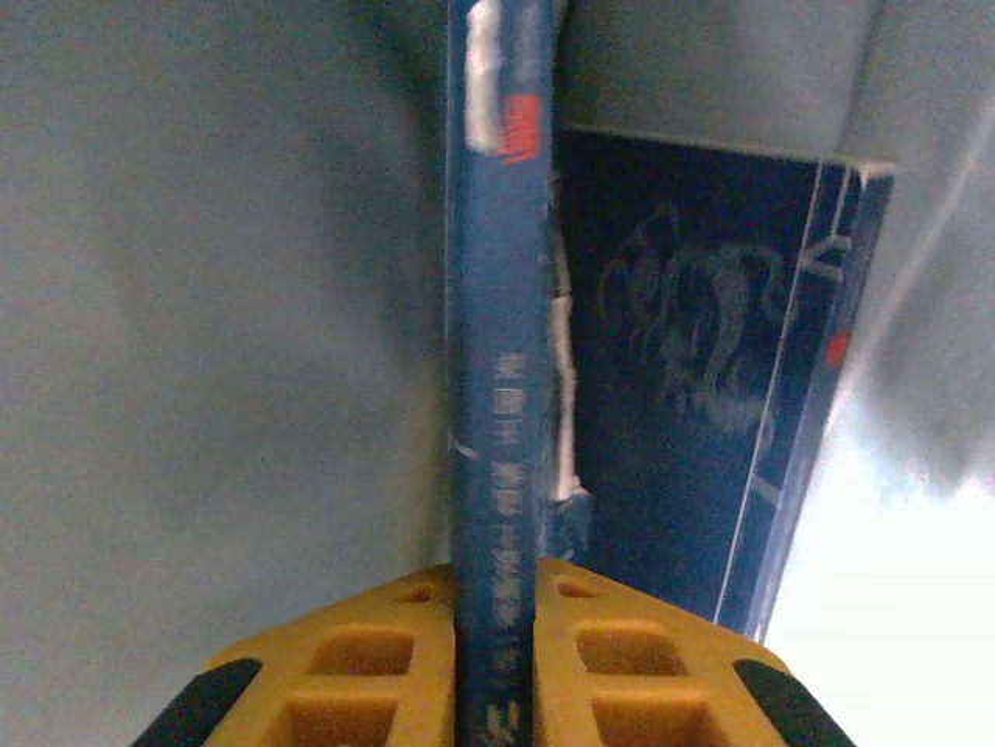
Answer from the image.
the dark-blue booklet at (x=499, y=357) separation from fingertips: 4 cm.
